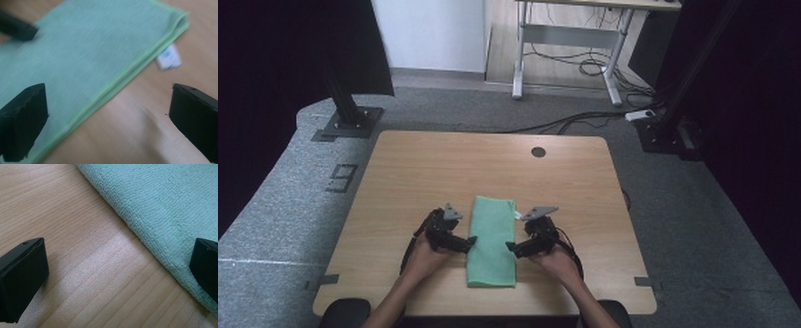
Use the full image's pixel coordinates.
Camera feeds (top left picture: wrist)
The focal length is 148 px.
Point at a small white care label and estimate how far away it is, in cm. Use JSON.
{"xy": [169, 57], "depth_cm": 14.5}
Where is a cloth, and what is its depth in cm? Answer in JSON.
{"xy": [81, 57], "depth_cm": 14.9}
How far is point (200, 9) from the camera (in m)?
0.169
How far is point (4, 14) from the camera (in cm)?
14.0
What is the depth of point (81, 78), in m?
0.140
